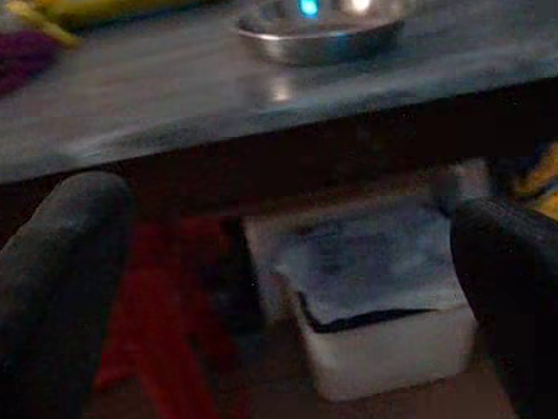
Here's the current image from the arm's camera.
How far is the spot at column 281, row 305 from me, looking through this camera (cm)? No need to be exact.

Approx. 104 cm

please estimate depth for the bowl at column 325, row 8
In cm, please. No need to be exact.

Approx. 45 cm

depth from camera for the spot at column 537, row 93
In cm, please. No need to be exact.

Approx. 35 cm

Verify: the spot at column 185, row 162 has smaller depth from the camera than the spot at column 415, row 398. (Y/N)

Y

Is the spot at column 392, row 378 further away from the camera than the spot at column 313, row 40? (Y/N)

Y

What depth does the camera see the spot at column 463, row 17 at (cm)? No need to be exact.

Approx. 44 cm

